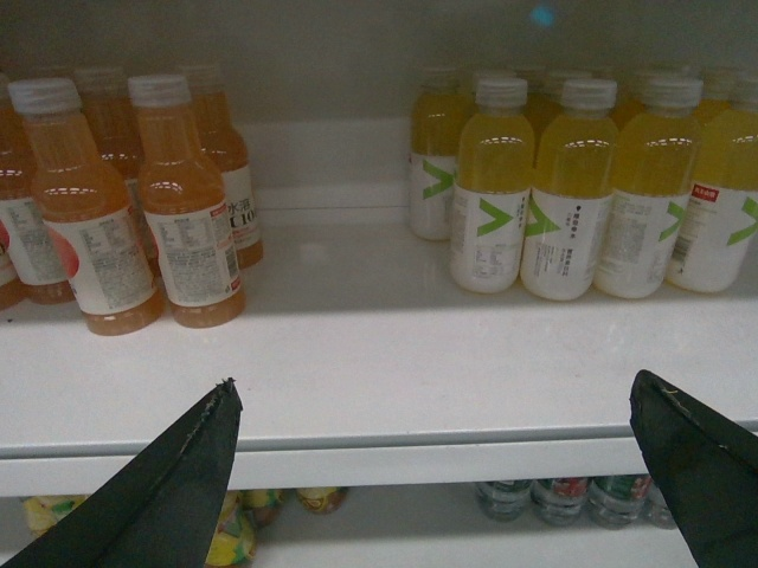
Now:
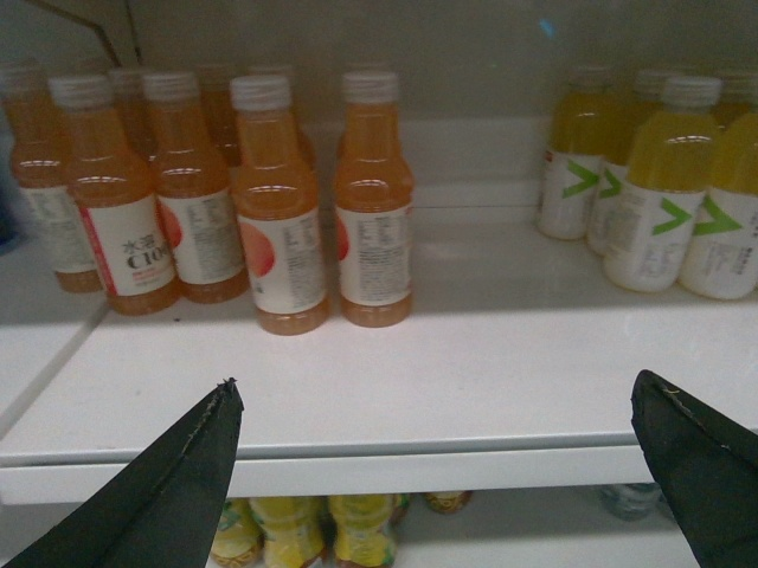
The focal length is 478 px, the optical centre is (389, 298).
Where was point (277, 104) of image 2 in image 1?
[63, 107]
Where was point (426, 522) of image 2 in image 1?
[298, 521]
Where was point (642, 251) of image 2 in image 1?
[473, 252]
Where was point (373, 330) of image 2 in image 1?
[197, 331]
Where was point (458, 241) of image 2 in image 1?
[327, 242]
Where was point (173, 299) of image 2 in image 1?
[15, 300]
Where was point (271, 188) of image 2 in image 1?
[68, 191]
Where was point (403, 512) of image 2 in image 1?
[273, 512]
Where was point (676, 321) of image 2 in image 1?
[501, 322]
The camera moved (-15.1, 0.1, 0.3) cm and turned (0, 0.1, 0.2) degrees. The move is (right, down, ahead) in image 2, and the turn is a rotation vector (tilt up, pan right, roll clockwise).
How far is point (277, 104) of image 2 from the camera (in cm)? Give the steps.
Match in image 1: (63, 107)
Lens distortion: small
With the camera's turn undone = (63, 107) rotated by (0, -0.1, -0.2) degrees = (61, 108)
Disparity in x = 61 − 277 = -216 px
Pixels from centre = 61 − 389 = -328 px
Depth = (focal length × move right − pixels from centre × move ahead) / disparity = (478 × (-15.1) − (-328) × 0.3) / (-216) = (-7217.8 − (-98.4)) / (-216) = -7119.4 / (-216) = 33.0 cm
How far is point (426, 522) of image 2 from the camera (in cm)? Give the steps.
Match in image 1: (298, 521)
Lens distortion: small
With the camera's turn undone = (298, 521) rotated by (0, -0.1, -0.2) degrees = (298, 521)
Disparity in x = 298 − 426 = -128 px
Pixels from centre = 298 − 389 = -91 px
Depth = (focal length × move right − pixels from centre × move ahead) / disparity = (478 × (-15.1) − (-91) × 0.3) / (-128) = (-7217.8 − (-27.3)) / (-128) = -7190.5 / (-128) = 56.2 cm
